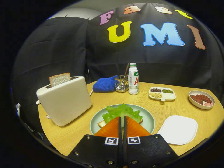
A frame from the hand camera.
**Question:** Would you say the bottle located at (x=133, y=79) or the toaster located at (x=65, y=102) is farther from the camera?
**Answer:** The bottle is the farther one.

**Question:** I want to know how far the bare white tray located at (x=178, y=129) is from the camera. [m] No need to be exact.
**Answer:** Estimated at 0.13 m.

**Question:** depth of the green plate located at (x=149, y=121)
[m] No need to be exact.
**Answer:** 0.20 m from the camera.

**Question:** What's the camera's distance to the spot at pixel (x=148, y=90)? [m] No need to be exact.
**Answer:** It's roughly 0.47 m from the lens.

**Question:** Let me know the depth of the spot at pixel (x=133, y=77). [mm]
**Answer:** 417 mm.

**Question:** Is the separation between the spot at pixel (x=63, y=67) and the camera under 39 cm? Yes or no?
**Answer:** no

